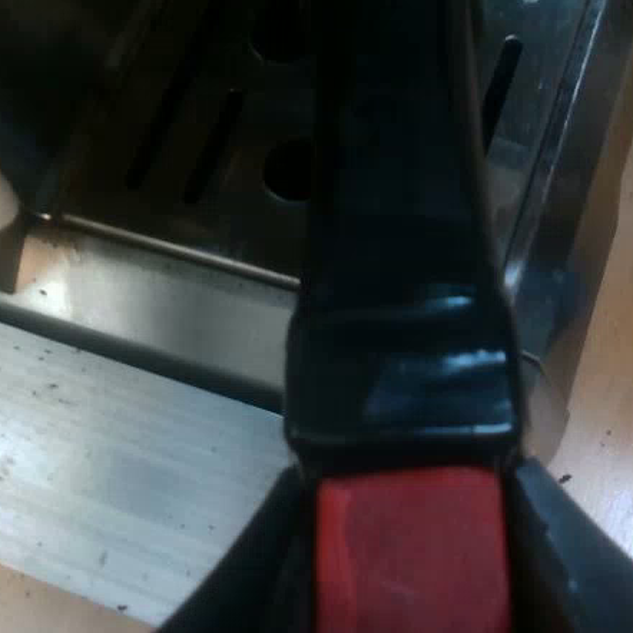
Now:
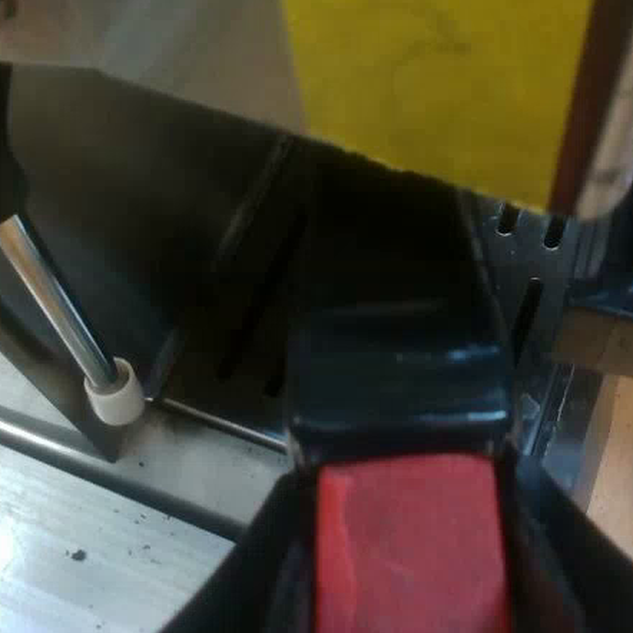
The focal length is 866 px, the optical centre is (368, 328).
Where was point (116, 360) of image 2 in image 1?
out of view
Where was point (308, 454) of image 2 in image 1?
moved
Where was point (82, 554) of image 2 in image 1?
out of view
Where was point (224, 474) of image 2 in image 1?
[140, 297]
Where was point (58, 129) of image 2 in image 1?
out of view
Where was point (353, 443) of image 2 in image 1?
moved
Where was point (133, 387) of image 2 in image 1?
out of view
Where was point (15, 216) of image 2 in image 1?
out of view
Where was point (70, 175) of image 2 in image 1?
out of view
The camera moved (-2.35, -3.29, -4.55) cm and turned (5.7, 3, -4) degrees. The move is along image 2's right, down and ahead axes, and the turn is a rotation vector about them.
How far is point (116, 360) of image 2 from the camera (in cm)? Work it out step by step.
In image 1: out of view, so can't triangulate
Depth ≈ 22.0 cm
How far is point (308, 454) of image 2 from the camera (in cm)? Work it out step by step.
In image 1: it moved, so can't triangulate
Depth ≈ 9.3 cm
